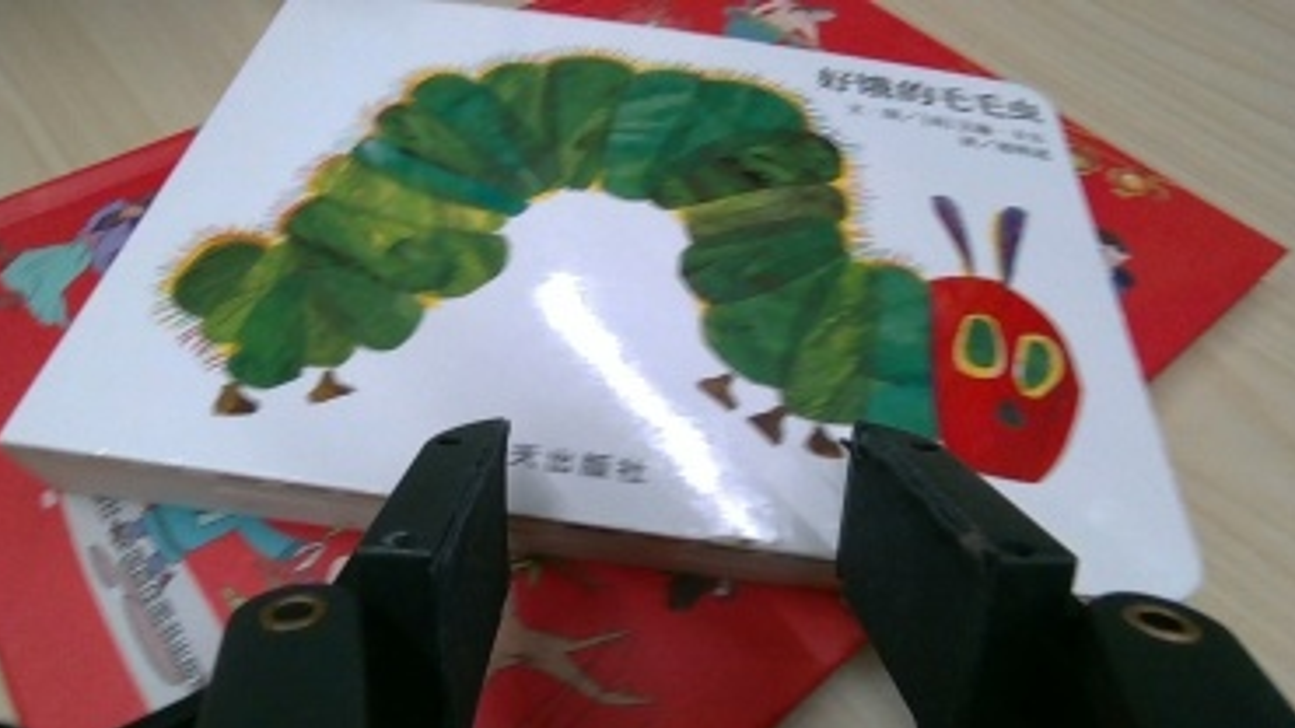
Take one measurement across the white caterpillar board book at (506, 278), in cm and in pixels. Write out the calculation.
Actual span ≈ 17.7 cm
Edge pixels: (138, 230), (1130, 360)
Span in pixels = √((1130 - 138)² + (360 - 230)²) = 1000 px
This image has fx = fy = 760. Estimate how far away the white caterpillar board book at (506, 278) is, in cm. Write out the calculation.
Distance = focal length · actual span / span in pixels = 760 · 17.7 / 1000 = 13.5 cm
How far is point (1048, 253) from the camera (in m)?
0.147
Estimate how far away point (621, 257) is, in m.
0.137
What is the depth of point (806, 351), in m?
0.129
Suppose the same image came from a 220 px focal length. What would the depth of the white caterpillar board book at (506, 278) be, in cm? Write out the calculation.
Distance = focal length · actual span / span in pixels = 220 · 17.7 / 1000 = 3.9 cm
